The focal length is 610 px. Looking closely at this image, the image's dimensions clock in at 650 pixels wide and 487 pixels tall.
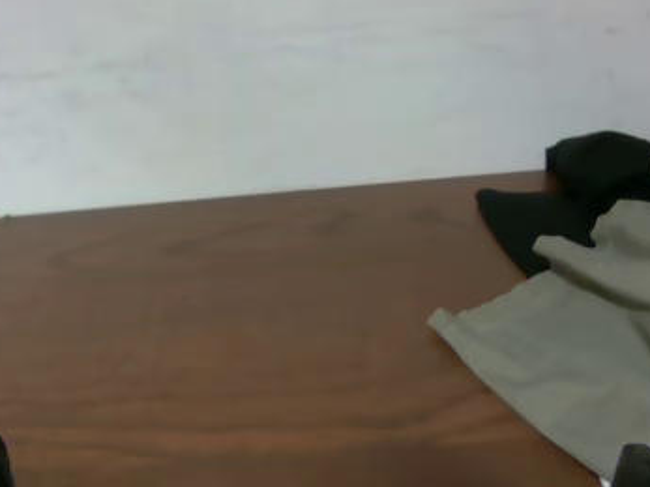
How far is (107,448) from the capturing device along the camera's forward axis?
1.073 ft

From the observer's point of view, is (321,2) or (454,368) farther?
(321,2)

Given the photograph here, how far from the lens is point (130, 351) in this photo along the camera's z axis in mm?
403

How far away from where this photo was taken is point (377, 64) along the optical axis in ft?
1.803

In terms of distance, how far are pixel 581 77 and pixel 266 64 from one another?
0.283m

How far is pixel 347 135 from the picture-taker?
581 mm

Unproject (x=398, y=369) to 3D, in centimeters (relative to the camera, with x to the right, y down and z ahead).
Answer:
(4.4, 7.6, 36.5)

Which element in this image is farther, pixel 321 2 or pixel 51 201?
pixel 51 201

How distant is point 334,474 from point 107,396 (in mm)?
153

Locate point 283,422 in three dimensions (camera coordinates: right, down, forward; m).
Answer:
(-0.023, 0.100, 0.334)

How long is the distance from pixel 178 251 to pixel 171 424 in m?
0.205

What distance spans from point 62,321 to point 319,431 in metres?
0.227

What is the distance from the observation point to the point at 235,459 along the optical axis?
1.029ft

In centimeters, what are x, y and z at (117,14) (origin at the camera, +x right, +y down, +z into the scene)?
(-18.0, -19.8, 52.8)

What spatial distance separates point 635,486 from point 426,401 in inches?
10.14

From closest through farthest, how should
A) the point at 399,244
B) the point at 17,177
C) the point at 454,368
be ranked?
the point at 454,368
the point at 399,244
the point at 17,177

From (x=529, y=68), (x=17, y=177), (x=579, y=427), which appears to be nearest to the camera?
(x=579, y=427)

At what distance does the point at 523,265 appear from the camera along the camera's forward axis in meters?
0.445

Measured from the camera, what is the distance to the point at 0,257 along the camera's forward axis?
538 mm

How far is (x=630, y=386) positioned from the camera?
0.311 metres

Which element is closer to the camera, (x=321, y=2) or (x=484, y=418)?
(x=484, y=418)

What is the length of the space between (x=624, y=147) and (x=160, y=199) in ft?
1.387

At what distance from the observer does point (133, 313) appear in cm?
44.1
